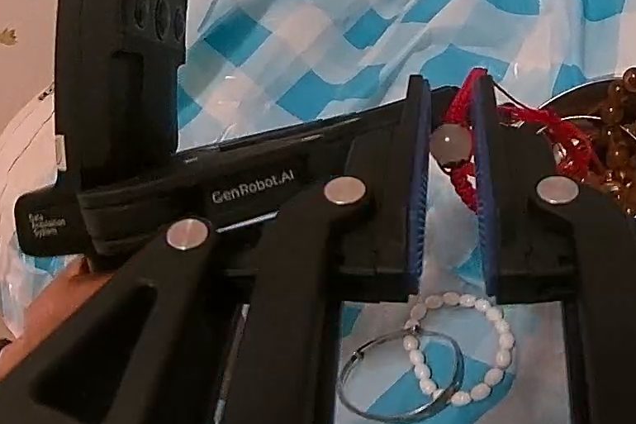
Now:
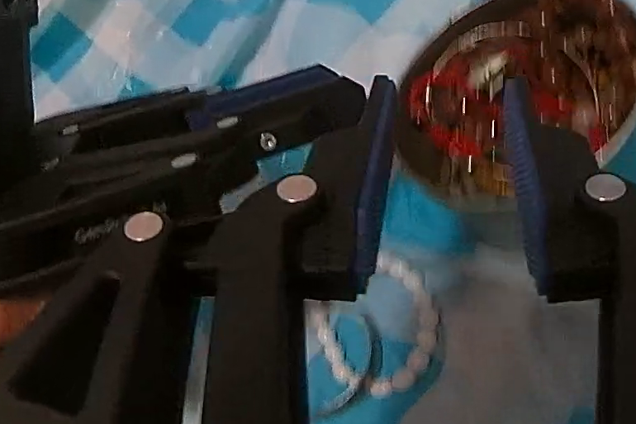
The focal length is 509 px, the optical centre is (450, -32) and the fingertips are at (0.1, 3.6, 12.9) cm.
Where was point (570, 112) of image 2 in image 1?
[627, 181]
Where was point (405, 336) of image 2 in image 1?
[485, 357]
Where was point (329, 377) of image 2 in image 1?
[416, 391]
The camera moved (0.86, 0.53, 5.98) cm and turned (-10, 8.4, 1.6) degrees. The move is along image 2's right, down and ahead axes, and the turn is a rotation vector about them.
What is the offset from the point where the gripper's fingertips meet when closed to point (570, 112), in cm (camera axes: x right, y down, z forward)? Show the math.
Match in image 1: (627, 181)
Lens distortion: too large to triangulate
Estimated depth ≈ 17.7 cm
Right of the camera ≈ 4.4 cm
Down from the camera ≈ 5.3 cm
From the fingertips = (right, down, depth) − fingertips = (4.4, 5.3, 17.7) − (0.1, 3.6, 12.9) = (4.3, 1.7, 4.8) cm
Between the fingers? no
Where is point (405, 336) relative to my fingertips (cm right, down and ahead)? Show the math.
Match in image 1: (485, 357)
Lens distortion: too large to triangulate
Estimated depth ≈ 16.1 cm
Right of the camera ≈ -1.8 cm
Down from the camera ≈ 14.4 cm
From the fingertips = (right, down, depth) − fingertips = (-1.8, 14.4, 16.1) − (0.1, 3.6, 12.9) = (-1.9, 10.8, 3.2) cm
Between the fingers? no
